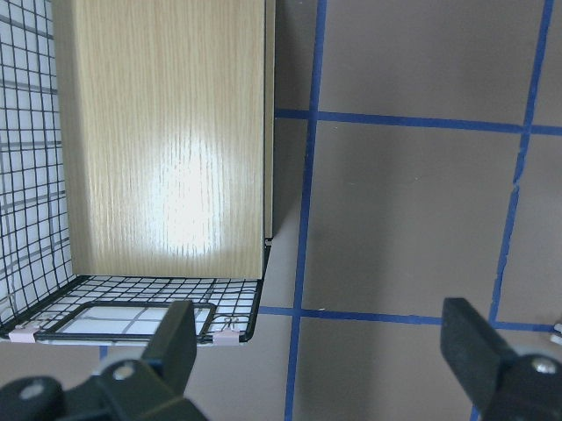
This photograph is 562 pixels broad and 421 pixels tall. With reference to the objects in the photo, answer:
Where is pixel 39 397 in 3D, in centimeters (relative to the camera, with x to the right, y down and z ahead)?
(-5.3, 4.0, 8.8)

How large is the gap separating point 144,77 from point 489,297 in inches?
17.98

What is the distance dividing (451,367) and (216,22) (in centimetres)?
37.7

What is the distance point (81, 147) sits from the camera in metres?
0.416

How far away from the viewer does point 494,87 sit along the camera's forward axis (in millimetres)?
456

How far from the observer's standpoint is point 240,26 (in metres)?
0.405

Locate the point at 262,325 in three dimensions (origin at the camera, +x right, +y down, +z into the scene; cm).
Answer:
(-2.5, 13.7, 48.9)

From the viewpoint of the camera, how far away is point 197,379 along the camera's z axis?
498 millimetres

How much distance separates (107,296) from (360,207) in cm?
29.2

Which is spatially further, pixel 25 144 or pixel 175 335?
pixel 25 144

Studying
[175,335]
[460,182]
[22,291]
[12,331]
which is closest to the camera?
[175,335]

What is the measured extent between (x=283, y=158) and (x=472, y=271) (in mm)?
261

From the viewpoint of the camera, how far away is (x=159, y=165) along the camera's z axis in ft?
1.361

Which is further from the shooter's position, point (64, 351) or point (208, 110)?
point (64, 351)

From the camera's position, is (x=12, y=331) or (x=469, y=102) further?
(x=469, y=102)

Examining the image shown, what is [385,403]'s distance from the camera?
1.646ft

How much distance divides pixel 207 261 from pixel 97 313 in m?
0.118

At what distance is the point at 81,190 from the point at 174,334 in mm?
358

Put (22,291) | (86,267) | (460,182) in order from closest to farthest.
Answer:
(22,291) < (86,267) < (460,182)

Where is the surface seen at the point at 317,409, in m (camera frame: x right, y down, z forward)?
(0.042, 0.244, 0.504)

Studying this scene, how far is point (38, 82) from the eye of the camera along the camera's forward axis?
410 millimetres

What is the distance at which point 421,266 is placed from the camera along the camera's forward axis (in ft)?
1.581

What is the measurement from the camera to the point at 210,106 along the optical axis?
41.2 centimetres
